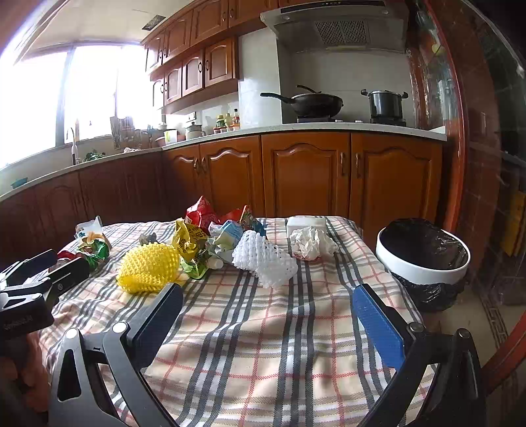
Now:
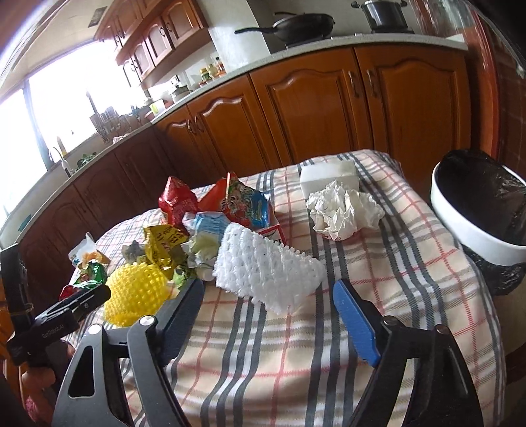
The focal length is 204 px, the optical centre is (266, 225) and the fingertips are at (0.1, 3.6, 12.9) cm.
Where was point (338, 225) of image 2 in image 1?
[308, 249]
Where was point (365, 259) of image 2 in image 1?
[322, 272]
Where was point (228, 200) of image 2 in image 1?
[241, 222]
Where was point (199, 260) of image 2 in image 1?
[219, 249]
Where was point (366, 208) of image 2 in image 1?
[326, 241]
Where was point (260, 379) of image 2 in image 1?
[251, 321]
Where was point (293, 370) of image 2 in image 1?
[274, 315]
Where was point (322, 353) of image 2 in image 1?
[292, 310]
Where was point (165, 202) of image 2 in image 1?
[194, 212]
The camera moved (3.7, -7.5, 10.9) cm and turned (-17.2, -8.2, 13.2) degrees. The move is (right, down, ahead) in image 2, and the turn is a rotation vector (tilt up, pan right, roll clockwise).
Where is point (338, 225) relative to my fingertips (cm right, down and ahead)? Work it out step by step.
Match in image 1: (308, 249)
Lens distortion: small
Corrected for the turn = (308, 249) rotated by (17.2, 8.2, -13.2) degrees = (338, 173)
Disparity in y = 173 - 225 = -52 px
Pixels from centre = 173 - 225 = -52 px
Depth = (focal length * move down - pixels from centre * move ahead) / disparity = (204 * (-7.5) - (-52) * 10.9) / (-52) = (-1530 - (-566.8)) / (-52) = -963.2 / (-52) = 18.5 cm
Right of the camera ~ 6.8 cm
Down from the camera ~ 0.0 cm
From the fingertips = (right, down, depth) - fingertips = (6.8, 0.0, 18.5) - (0.1, 3.6, 12.9) = (6.7, -3.6, 5.6) cm
Would closing now pinch that exact spot? no
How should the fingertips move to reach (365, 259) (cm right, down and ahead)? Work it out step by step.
Match in image 1: (322, 272)
Lens distortion: small
Corrected for the turn = (322, 272) rotated by (17.2, 8.2, -13.2) degrees = (356, 193)
Disparity in y = 193 - 259 = -66 px
Pixels from centre = 193 - 225 = -32 px
Depth = (focal length * move down - pixels from centre * move ahead) / disparity = (204 * (-7.5) - (-32) * 10.9) / (-66) = (-1530 - (-348.8)) / (-66) = -1181.2 / (-66) = 17.9 cm
Right of the camera ~ 9.6 cm
Down from the camera ~ 3.3 cm
From the fingertips = (right, down, depth) - fingertips = (9.6, 3.3, 17.9) - (0.1, 3.6, 12.9) = (9.5, -0.3, 5.0) cm
Would closing now pinch that exact spot? no
